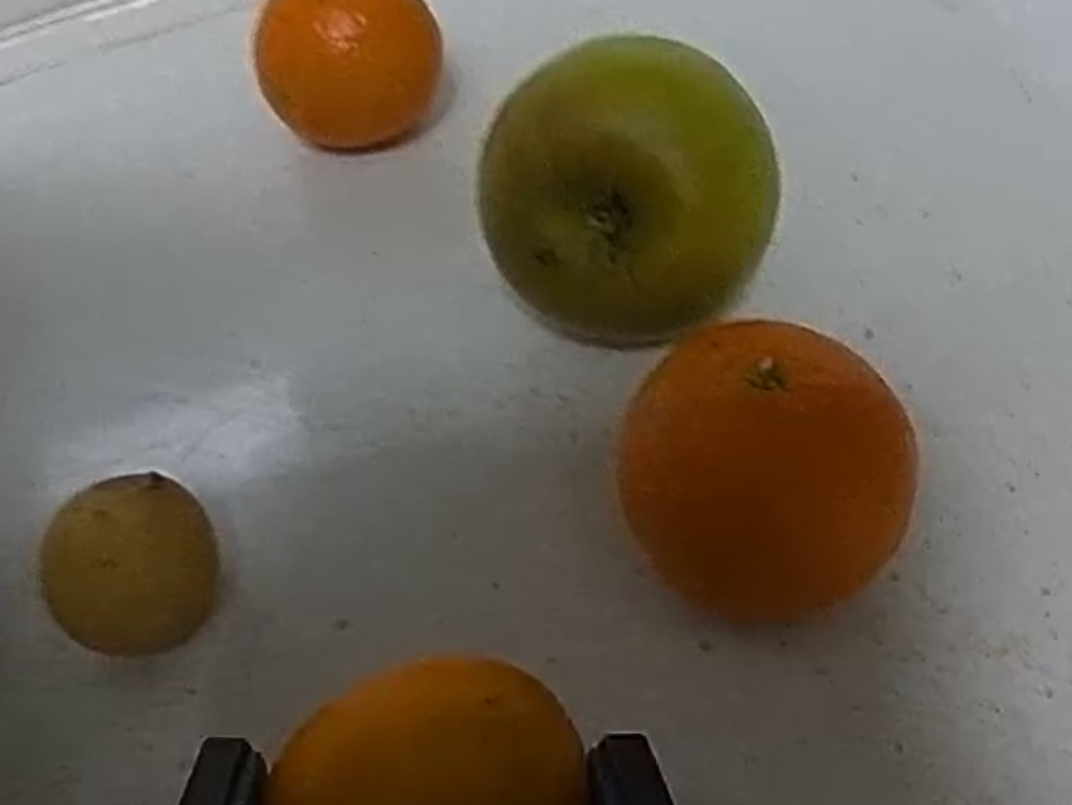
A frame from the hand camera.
Input: Could you tell me whether the green apple would fit into a gap 100 millimetres wide? Write 1 for yes and 0 for no.
Output: 1
Input: Which is farther away in this picture, the green apple or the yellow fruit near column 429, row 804?
Output: Looks like the green apple.
Input: Estimate how far from the lens the yellow-green fruit near column 125, row 556 is. Roughly is fine.
Output: The camera is 150 millimetres from the yellow-green fruit near column 125, row 556.
